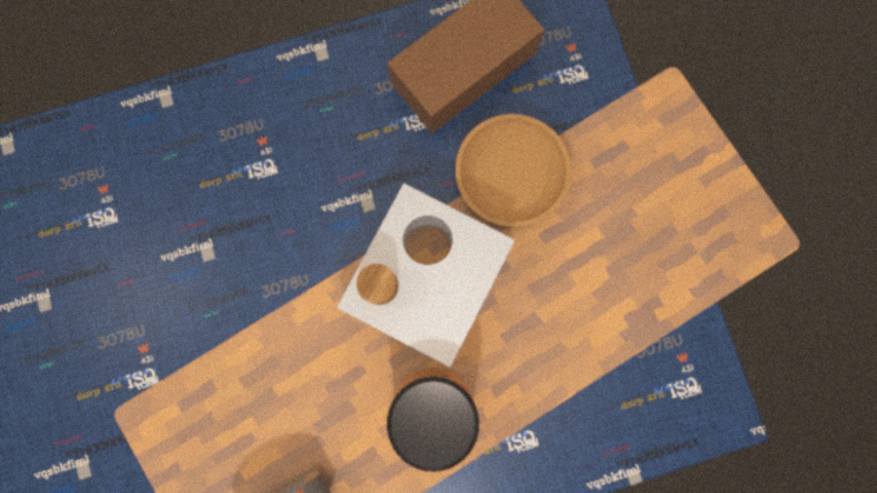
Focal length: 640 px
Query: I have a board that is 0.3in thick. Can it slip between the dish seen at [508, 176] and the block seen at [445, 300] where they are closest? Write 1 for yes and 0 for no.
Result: 1
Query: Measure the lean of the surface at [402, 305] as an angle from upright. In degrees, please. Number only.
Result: 89
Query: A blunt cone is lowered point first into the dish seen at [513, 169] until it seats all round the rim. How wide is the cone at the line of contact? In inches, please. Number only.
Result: 4.0
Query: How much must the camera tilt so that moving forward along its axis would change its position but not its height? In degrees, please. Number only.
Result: 83
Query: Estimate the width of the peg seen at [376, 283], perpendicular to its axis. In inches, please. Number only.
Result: 1.3
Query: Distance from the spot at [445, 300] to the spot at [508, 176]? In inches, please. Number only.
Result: 6.0
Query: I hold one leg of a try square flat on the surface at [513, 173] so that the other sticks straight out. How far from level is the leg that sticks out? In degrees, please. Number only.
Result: 90
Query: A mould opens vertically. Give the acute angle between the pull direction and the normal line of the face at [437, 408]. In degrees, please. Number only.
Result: 0
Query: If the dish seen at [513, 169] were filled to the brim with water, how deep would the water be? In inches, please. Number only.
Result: 0.7
